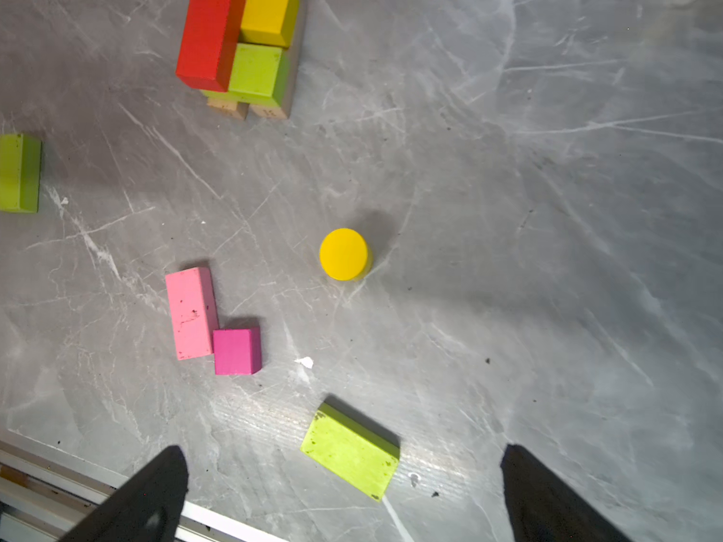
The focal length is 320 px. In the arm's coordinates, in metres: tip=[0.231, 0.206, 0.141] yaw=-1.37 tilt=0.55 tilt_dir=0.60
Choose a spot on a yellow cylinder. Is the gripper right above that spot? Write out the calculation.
Yellow cylinder: pixel (344, 253)
Where the gripper would land: (384, 363)
Gap right in the image ~ -0.021 m
Gap up in the image ~ 0.068 m
Image right, in the arm's axes = (cos(yaw), sin(yaw)) = (cos(-1.37), sin(-1.37)) = (0.199, -0.980)
Image up, in the arm's axes = (-sin(yaw), cos(yaw)) = (0.980, 0.199)
Move = gap right * image right + gap up * image up = -0.021 * (0.199, -0.980) + 0.068 * (0.980, 0.199) = (0.062, 0.034) m
New position = tip + move = (0.231, 0.206) + (0.062, 0.034) = (0.293, 0.240) m
Length of the move = sqrt(0.062**2 + 0.034**2) = 0.071 m
Lined up (within 0.02 m)? 0.071 >= 0.02, so no
